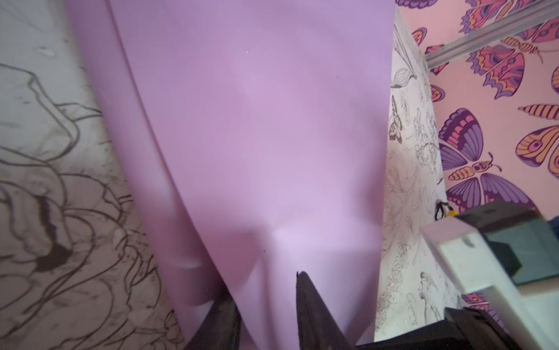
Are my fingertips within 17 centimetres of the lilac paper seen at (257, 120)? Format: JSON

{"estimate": true}

